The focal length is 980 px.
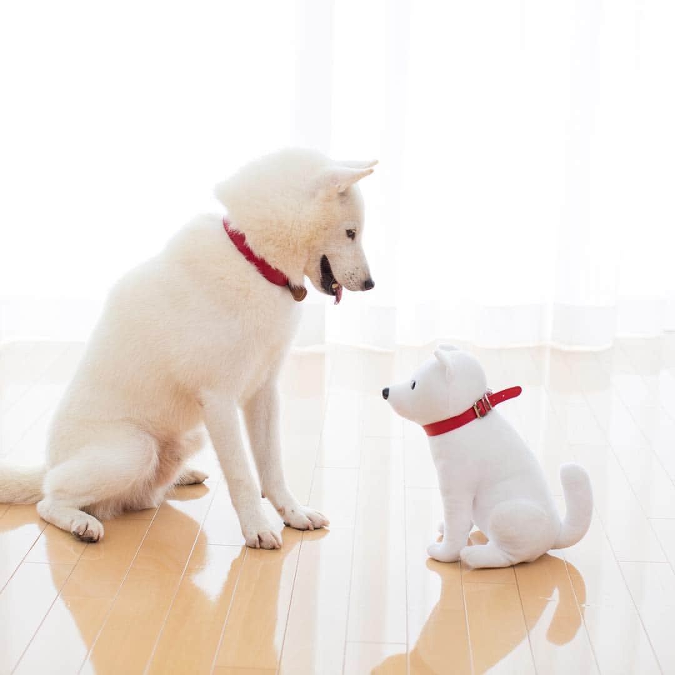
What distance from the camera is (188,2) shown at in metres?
3.50

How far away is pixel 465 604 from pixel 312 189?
92cm

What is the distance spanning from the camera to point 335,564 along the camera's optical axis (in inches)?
85.5

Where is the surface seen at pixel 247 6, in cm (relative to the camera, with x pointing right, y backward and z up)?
(-32, -350, 118)

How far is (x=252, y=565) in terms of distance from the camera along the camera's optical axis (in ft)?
7.07

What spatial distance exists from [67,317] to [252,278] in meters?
1.84

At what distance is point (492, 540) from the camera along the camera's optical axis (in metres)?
2.12

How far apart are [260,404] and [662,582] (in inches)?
39.1

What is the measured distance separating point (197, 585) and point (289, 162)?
3.02 feet

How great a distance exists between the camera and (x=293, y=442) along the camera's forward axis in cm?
288

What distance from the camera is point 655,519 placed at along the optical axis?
240 centimetres

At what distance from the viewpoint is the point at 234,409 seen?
2.20 meters

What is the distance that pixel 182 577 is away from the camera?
2.11 meters

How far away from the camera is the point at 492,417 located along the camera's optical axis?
2.13 meters

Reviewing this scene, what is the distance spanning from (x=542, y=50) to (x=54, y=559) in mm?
2524

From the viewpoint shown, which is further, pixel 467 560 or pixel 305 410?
pixel 305 410

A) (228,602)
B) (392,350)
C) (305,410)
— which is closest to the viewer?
(228,602)

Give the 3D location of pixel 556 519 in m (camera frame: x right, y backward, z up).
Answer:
(0.47, -2.12, -0.39)

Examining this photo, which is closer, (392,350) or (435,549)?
(435,549)

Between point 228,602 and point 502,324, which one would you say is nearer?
point 228,602

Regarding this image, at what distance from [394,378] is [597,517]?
115 centimetres

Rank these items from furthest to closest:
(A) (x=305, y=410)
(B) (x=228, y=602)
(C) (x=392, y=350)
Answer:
(C) (x=392, y=350) > (A) (x=305, y=410) > (B) (x=228, y=602)

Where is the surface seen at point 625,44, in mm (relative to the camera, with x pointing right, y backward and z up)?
(1062, -3607, 1081)
